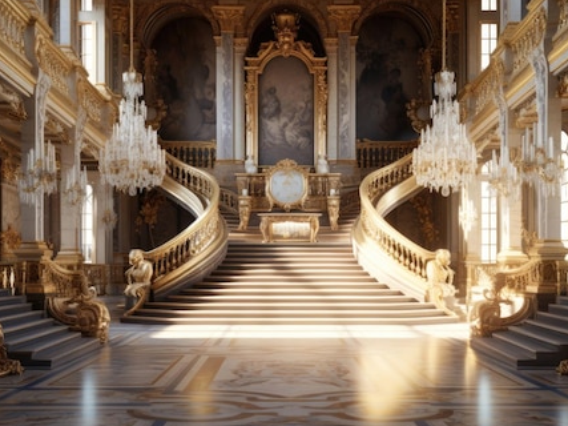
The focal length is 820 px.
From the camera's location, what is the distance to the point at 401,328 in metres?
14.6

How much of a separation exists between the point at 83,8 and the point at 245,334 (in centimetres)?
1243

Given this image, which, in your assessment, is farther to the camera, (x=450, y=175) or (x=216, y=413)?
(x=450, y=175)

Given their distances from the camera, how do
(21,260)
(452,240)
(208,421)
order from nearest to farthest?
(208,421) < (21,260) < (452,240)

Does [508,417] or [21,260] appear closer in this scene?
[508,417]

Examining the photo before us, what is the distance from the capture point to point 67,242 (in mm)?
16850

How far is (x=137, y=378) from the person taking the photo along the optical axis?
8.77m

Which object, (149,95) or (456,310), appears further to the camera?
(149,95)

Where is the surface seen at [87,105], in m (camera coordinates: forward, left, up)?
(19.24, 4.60, 2.50)

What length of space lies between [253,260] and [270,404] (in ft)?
37.8

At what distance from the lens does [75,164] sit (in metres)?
17.6

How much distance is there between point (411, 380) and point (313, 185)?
14865 millimetres

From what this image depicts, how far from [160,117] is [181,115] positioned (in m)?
1.03

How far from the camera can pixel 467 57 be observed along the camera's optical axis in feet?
73.5

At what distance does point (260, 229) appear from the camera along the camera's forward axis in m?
22.0

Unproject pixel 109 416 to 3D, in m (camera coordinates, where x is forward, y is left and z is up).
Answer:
(6.70, 1.42, -1.65)

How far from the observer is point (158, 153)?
16.9m

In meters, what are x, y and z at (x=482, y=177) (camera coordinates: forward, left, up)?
(22.29, -5.37, 0.96)

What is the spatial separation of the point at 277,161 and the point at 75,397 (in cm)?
1768

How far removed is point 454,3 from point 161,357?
54.2ft

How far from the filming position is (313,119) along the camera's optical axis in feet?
82.1

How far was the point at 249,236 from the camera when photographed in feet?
70.9

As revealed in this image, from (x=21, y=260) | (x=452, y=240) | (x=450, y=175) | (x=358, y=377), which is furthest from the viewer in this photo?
(x=452, y=240)
